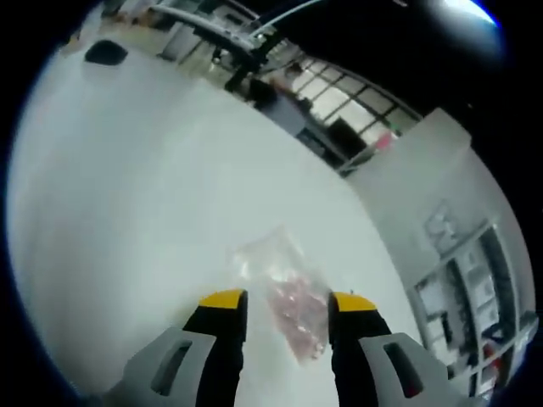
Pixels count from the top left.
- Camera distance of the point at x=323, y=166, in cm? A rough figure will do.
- 66 cm
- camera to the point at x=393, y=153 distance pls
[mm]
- 2534 mm
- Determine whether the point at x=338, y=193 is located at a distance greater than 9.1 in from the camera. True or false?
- True
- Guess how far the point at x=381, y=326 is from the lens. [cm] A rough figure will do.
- 6 cm
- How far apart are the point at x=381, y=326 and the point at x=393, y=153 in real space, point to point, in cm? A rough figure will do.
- 323 cm
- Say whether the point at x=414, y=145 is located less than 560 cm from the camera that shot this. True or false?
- True
